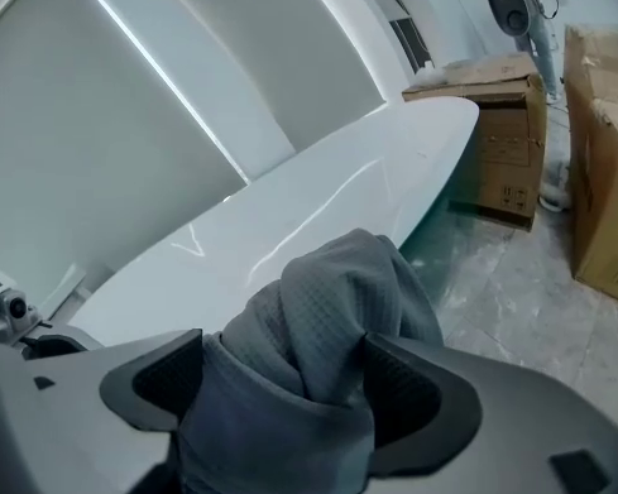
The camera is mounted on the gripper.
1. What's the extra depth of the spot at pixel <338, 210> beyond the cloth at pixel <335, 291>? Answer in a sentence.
The difference in camera distance, the spot at pixel <338, 210> minus the cloth at pixel <335, 291>, is 66.1 cm.
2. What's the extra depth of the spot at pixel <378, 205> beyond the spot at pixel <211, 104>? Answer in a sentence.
The difference in camera distance, the spot at pixel <378, 205> minus the spot at pixel <211, 104>, is 22.8 cm.
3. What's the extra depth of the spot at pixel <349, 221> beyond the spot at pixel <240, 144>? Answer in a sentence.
The difference in camera distance, the spot at pixel <349, 221> minus the spot at pixel <240, 144>, is 14.0 cm.
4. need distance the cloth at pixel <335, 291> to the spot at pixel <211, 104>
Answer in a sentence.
From the cloth at pixel <335, 291> to the spot at pixel <211, 104> it is 75.6 cm.
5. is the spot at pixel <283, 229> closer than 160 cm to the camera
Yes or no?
Yes.
